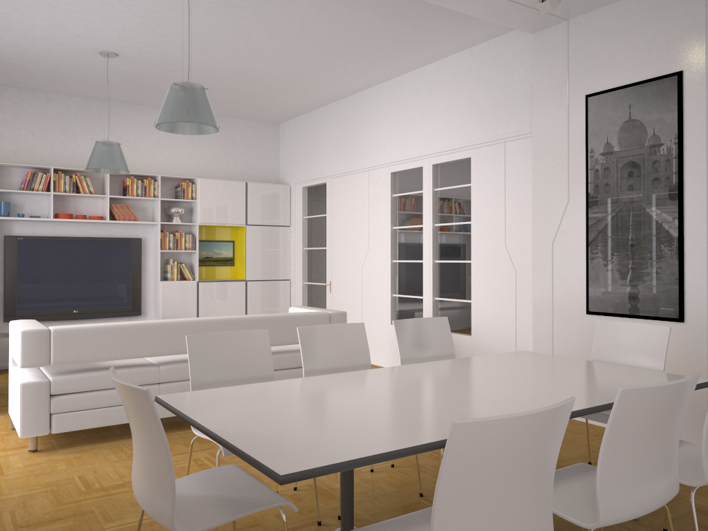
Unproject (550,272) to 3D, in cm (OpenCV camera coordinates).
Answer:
(168, 17, 527)

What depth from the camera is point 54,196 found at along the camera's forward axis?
26.1 ft

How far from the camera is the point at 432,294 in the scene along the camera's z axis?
6781 mm

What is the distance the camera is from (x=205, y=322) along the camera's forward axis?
4807 mm

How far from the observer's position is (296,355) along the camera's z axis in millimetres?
5271

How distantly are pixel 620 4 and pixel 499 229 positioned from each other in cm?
219

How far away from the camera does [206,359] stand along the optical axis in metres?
3.24

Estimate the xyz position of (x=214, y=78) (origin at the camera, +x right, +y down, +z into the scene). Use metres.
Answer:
(-1.68, -2.10, 7.39)

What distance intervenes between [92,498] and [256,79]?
533 cm

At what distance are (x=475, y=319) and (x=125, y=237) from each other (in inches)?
196

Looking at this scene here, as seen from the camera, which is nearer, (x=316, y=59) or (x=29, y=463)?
(x=29, y=463)

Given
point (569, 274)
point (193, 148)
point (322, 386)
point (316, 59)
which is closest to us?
point (322, 386)

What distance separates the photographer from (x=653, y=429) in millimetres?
2034

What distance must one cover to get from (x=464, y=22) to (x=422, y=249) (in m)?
2.49

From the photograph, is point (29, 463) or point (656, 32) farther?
point (656, 32)

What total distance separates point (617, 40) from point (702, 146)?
1.13 metres

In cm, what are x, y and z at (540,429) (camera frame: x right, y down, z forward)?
(50, 48, 166)

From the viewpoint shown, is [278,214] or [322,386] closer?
[322,386]

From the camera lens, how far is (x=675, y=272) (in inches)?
171

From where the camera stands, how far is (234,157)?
31.0 ft

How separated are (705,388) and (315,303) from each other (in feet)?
20.3

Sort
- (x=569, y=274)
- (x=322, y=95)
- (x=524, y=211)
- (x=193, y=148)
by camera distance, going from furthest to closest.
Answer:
1. (x=193, y=148)
2. (x=322, y=95)
3. (x=524, y=211)
4. (x=569, y=274)

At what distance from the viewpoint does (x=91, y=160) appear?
6304 millimetres
